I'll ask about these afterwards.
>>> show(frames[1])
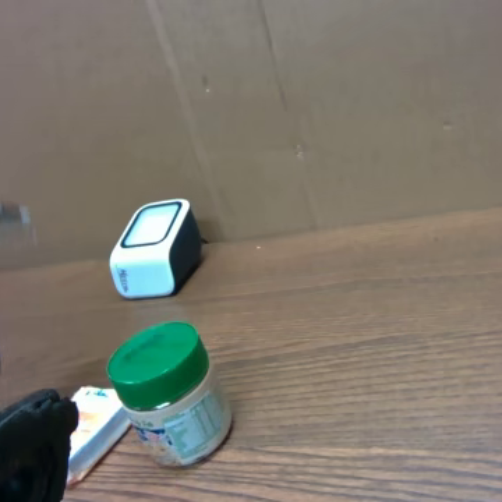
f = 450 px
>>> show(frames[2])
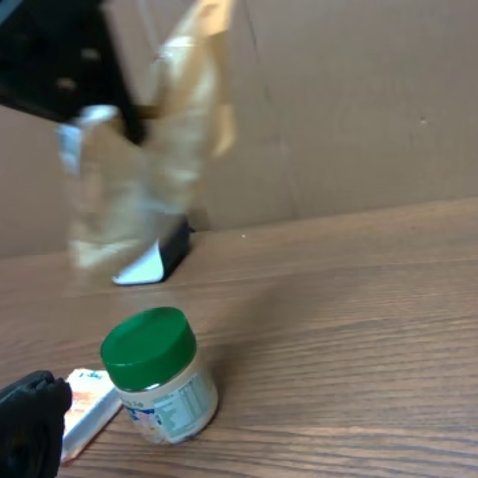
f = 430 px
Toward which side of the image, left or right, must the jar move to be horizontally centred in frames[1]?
right
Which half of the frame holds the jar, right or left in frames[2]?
left
